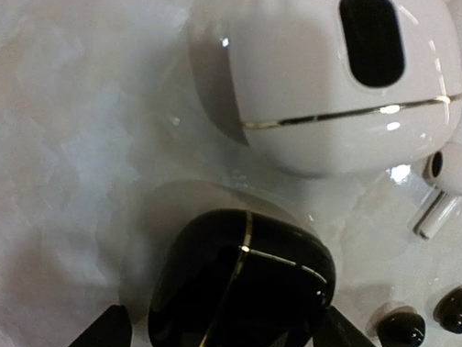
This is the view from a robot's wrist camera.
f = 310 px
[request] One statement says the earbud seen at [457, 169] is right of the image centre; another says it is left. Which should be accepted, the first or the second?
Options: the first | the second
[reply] the first
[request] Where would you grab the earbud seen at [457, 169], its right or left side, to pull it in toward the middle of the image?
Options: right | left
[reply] left
